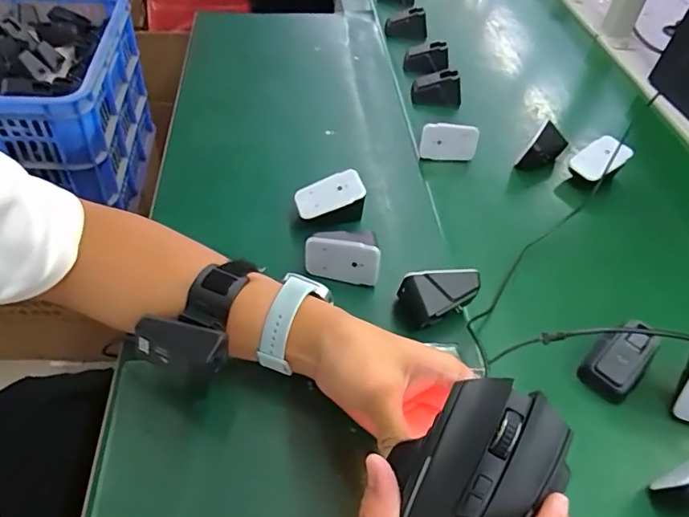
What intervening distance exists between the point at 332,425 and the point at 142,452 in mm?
148

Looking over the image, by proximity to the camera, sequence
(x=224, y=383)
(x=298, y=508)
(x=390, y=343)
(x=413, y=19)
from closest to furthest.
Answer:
(x=390, y=343) → (x=298, y=508) → (x=224, y=383) → (x=413, y=19)

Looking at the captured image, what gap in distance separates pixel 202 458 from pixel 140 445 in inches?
1.94

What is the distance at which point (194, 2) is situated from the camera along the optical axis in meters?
1.586

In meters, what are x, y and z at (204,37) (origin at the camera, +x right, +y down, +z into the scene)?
(-0.219, -0.345, 0.816)

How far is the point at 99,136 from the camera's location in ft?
2.619

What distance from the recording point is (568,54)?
41.45 inches

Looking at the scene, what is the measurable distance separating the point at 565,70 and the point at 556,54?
0.057 meters

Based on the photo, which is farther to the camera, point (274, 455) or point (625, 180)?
point (625, 180)

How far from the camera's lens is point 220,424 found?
16.70 inches

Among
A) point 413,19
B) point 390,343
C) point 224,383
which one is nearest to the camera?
point 390,343

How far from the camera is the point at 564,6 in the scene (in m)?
1.053

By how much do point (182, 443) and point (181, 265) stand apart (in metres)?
0.141

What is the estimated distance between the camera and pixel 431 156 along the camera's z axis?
0.639m

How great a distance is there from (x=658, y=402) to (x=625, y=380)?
1.71 inches

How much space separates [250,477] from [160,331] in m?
0.136

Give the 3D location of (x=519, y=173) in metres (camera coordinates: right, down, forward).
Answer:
(0.214, -0.105, 0.640)

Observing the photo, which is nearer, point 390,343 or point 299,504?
point 390,343

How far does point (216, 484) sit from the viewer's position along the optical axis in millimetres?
402

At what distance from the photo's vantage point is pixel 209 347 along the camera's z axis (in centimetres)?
36.1

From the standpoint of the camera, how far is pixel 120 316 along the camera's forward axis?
16.26 inches

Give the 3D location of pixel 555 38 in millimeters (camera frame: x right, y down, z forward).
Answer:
(444, -465, 1102)

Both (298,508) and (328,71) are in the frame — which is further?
(328,71)
